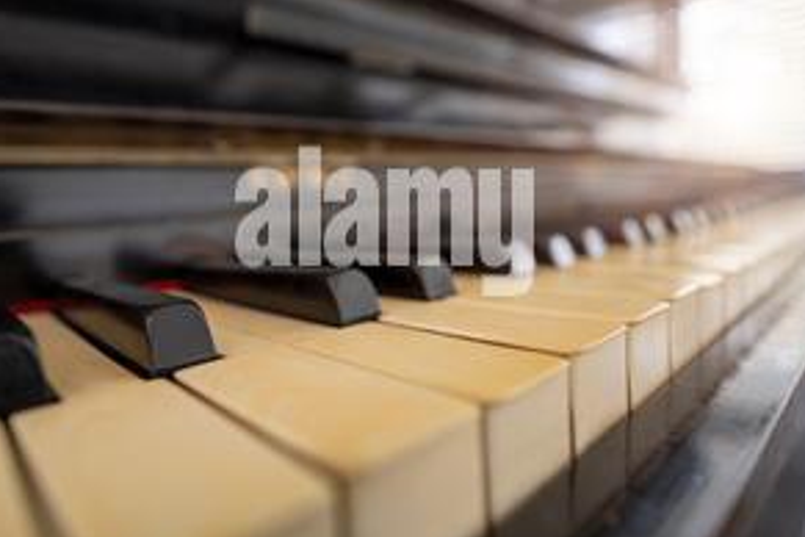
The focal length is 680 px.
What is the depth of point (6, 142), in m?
0.199
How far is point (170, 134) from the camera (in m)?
0.242
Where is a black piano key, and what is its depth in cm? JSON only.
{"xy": [289, 289], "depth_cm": 18.4}
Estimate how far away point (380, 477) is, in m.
0.102
